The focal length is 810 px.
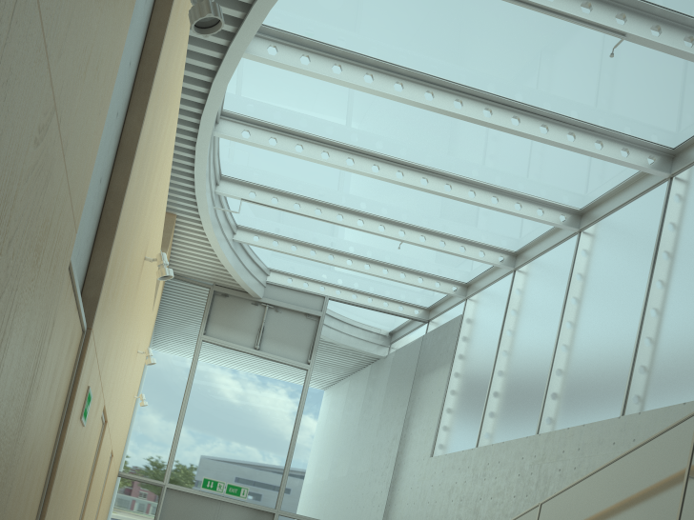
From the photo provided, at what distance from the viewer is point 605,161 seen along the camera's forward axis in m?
9.39

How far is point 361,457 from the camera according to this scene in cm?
1419

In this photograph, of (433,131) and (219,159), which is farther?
(219,159)

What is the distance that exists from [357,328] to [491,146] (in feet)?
19.9

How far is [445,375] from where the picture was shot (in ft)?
43.7

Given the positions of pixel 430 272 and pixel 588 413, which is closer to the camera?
pixel 588 413

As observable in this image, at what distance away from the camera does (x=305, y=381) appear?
563 inches

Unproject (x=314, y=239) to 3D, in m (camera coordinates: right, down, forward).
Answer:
(-0.50, -0.28, 12.99)

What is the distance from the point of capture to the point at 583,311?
9686 mm

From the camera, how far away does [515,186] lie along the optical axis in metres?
10.2

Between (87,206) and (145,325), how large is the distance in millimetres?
6546

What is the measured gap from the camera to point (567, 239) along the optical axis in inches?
426

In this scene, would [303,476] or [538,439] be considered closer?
[538,439]

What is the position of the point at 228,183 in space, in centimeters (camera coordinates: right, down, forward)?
(-156, -95, 1137)

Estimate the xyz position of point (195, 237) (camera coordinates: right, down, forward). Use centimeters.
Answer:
(-219, -30, 1230)

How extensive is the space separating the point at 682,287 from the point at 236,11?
4603 millimetres

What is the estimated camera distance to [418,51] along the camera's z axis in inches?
319

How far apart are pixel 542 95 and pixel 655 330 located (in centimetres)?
244

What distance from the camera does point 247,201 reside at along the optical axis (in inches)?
448

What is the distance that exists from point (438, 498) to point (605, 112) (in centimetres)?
587

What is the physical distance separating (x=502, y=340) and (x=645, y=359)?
12.0ft

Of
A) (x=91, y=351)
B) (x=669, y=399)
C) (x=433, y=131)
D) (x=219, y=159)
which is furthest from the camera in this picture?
(x=219, y=159)

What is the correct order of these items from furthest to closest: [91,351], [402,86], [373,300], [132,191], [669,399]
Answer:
[373,300] > [402,86] > [669,399] > [132,191] > [91,351]
